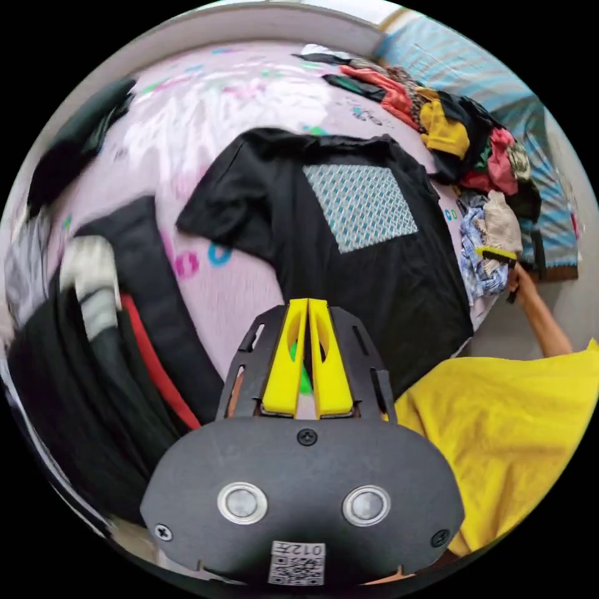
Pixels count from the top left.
the point at [354, 181] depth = 37.0 centimeters.
camera distance difference the point at [196, 285] vs the point at [168, 326] = 4.0 centimeters.
more distant of the point at [448, 344] / the point at [190, 340] = The point at [448, 344].
lens-to-point at [206, 268] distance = 29.1 centimeters.
the point at [206, 268] → the point at [354, 181] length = 40.5 centimeters.
depth to the point at [364, 174] = 38.0 centimeters.
